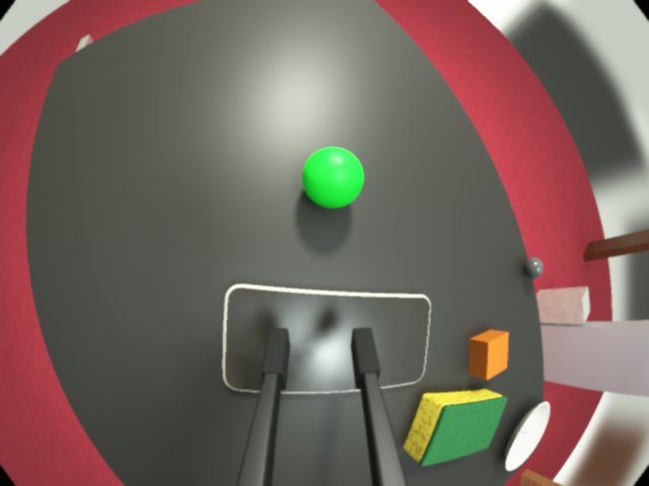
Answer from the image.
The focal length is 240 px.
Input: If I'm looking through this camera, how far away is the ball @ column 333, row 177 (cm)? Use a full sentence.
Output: In this image, the depth of the ball @ column 333, row 177 is roughly 14.6 cm.
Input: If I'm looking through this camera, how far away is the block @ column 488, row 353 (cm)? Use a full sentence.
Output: In this image, the depth of the block @ column 488, row 353 is roughly 17.4 cm.
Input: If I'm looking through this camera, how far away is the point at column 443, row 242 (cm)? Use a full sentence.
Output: In this image, the depth of the point at column 443, row 242 is roughly 20.7 cm.
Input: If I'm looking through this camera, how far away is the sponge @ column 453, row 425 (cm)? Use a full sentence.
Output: In this image, the depth of the sponge @ column 453, row 425 is roughly 14.4 cm.
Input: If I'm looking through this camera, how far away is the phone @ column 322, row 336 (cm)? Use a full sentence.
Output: In this image, the depth of the phone @ column 322, row 336 is roughly 16.0 cm.
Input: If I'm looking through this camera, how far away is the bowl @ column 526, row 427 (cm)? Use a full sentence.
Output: In this image, the depth of the bowl @ column 526, row 427 is roughly 20.4 cm.
